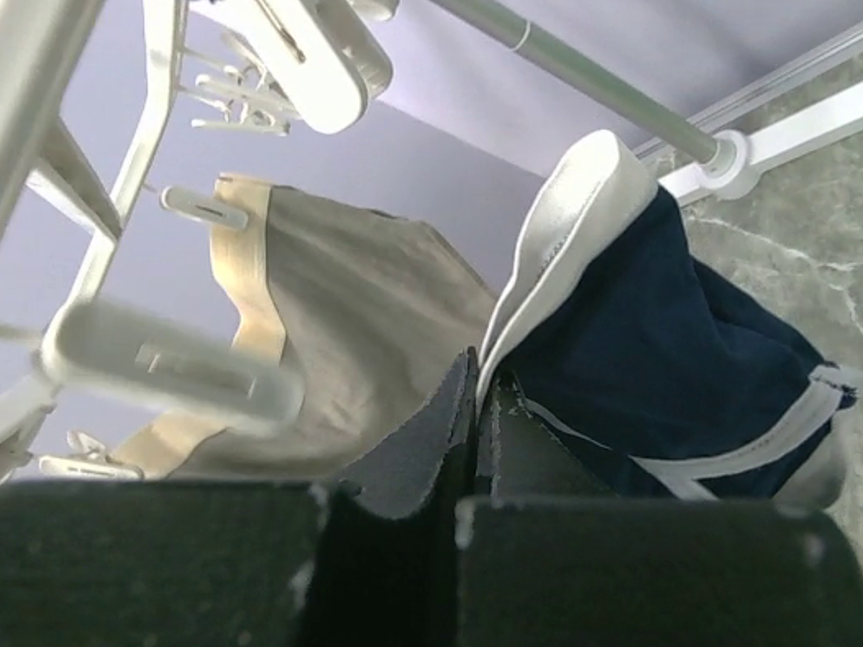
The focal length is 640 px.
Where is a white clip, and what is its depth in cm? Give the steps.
Pixel: (184, 202)
Endpoints: (160, 195), (246, 222)
Apparent size = sqrt((246 - 160)^2 + (222 - 195)^2) = 90 px
Physical size ≈ 5.4 cm
Distance from the camera = focal length * physical size / apparent size = 640 * 5.4 / 90 = 38.4 cm
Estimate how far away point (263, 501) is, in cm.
3.4
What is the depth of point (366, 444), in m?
0.468
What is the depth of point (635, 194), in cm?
14.9
